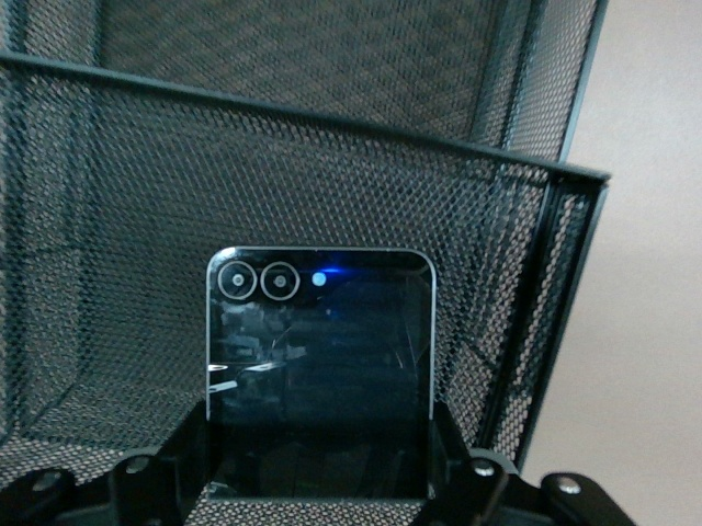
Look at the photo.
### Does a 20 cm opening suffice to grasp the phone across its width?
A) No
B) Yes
B)

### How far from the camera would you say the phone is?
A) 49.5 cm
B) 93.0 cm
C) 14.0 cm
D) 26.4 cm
C)

